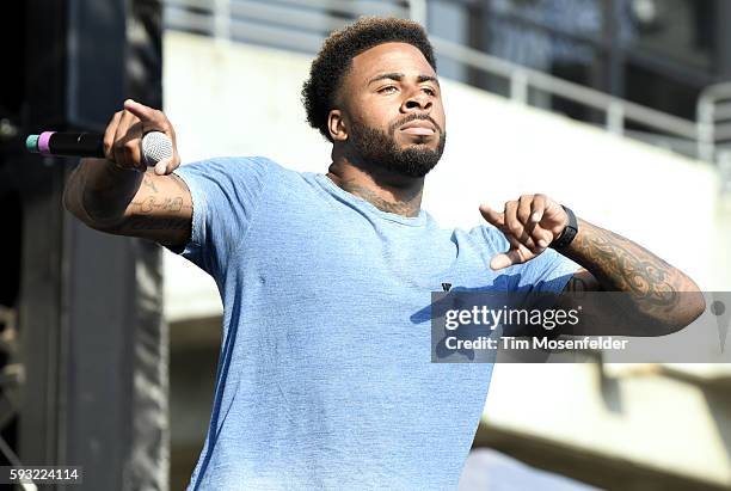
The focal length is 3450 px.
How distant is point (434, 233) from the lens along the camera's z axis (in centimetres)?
817

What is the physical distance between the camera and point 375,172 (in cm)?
821

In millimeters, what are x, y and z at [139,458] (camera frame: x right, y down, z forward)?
(-834, 783, 12703)

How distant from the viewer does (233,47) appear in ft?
63.9

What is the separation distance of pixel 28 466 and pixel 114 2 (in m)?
1.81

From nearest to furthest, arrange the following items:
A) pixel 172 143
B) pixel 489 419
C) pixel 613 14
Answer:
pixel 172 143 < pixel 489 419 < pixel 613 14

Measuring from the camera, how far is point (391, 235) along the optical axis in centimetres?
795

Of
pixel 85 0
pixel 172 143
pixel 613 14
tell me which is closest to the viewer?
pixel 172 143

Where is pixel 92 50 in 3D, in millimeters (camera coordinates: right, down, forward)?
(-1003, -715, 12672)

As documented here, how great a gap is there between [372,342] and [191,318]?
11.9m

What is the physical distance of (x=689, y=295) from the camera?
7977 millimetres

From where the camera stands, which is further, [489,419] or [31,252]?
[489,419]

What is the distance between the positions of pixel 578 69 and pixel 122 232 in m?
20.4

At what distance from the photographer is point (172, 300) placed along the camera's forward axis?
19.3 meters

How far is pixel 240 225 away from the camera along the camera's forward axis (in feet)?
25.8

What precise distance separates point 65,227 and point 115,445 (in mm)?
818

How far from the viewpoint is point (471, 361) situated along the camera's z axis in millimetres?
7965

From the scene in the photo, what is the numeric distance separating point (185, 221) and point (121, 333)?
479 cm

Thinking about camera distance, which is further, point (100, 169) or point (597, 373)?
point (597, 373)

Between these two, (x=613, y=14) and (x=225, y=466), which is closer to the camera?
(x=225, y=466)

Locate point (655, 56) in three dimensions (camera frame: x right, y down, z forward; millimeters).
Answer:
(2482, -1617, 29562)

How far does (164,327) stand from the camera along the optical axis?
13.3 meters

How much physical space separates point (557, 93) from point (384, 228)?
59.6ft
